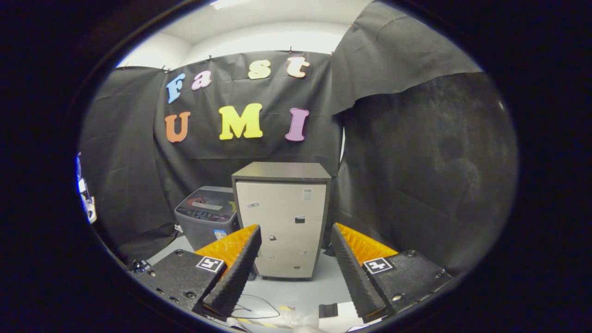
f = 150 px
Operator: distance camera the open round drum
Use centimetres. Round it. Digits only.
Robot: Not in frame
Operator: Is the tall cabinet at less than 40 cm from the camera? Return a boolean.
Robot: False
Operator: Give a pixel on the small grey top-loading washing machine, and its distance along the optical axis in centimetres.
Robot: x=207, y=213, 60 cm
